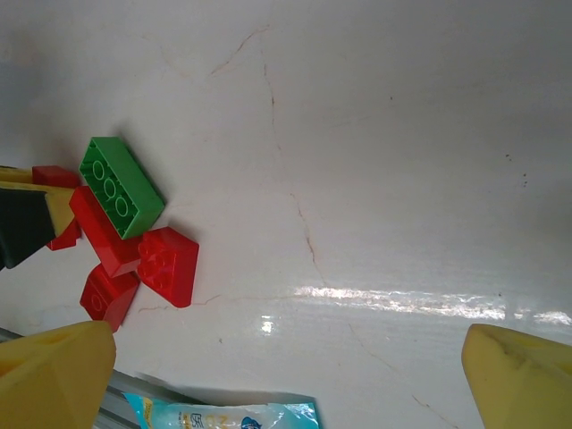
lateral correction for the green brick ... left
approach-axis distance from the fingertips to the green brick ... 14 cm
